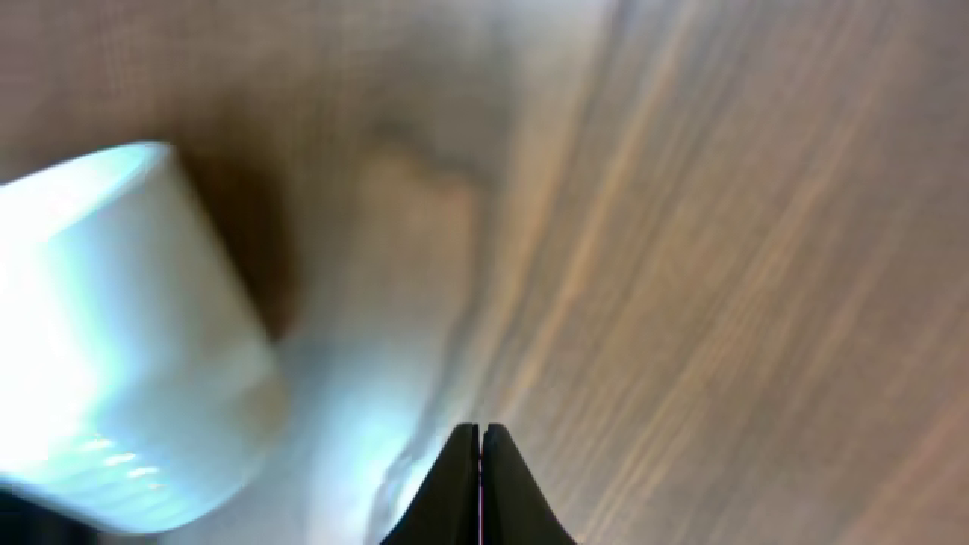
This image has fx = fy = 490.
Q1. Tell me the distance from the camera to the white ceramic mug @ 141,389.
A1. The range from the camera to the white ceramic mug @ 141,389 is 108 mm.

